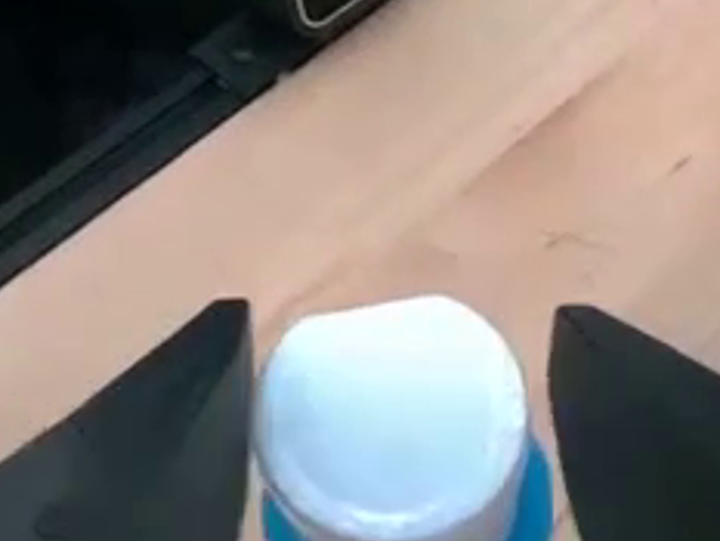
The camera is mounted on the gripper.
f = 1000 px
| camera-to-spot at pixel (193, 85) distance | 25.6 cm. |
| camera-to-spot at pixel (690, 384) distance | 8.4 cm. |
| camera-to-spot at pixel (579, 177) distance | 23.0 cm. |
| camera-to-spot at pixel (366, 530) distance | 9.4 cm. |
| camera-to-spot at pixel (678, 187) distance | 22.6 cm. |
| camera-to-spot at pixel (171, 375) distance | 8.6 cm. |
| the spot at pixel (60, 387) depth from viewpoint | 21.6 cm. |
| straight-line distance the spot at pixel (690, 384) to the spot at pixel (678, 187) | 15.1 cm. |
